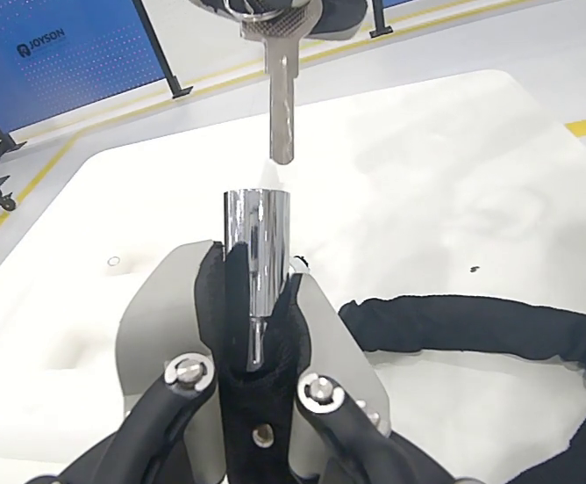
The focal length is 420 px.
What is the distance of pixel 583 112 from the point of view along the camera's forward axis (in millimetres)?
1576

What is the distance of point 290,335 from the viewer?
10.8 cm

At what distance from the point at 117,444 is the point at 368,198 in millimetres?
350

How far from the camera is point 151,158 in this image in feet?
1.871

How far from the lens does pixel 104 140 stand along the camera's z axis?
9.370 feet

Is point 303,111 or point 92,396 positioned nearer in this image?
point 92,396

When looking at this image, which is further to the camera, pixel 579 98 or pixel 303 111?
pixel 579 98

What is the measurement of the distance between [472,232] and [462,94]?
26.5cm

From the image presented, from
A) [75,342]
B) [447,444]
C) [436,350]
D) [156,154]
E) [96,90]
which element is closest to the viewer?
[447,444]

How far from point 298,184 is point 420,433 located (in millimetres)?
289

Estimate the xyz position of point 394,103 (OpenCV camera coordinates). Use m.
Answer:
(0.125, -0.171, 0.550)

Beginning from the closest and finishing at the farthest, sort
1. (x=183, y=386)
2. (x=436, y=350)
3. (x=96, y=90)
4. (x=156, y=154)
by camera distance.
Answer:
(x=183, y=386)
(x=436, y=350)
(x=156, y=154)
(x=96, y=90)

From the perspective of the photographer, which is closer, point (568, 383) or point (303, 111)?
point (568, 383)

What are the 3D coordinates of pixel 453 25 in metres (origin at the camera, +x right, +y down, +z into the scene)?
(0.944, -1.271, 2.632)

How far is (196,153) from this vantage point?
0.550 metres

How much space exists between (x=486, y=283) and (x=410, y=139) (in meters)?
0.228

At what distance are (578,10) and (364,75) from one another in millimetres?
1143

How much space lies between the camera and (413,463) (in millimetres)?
76

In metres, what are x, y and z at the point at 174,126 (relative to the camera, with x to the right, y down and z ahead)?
(-0.742, -0.716, 2.648)

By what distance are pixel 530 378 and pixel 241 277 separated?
18.8 centimetres

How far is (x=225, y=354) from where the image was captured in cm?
10.8

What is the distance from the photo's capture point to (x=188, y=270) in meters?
0.111

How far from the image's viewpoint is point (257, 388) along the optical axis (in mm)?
97
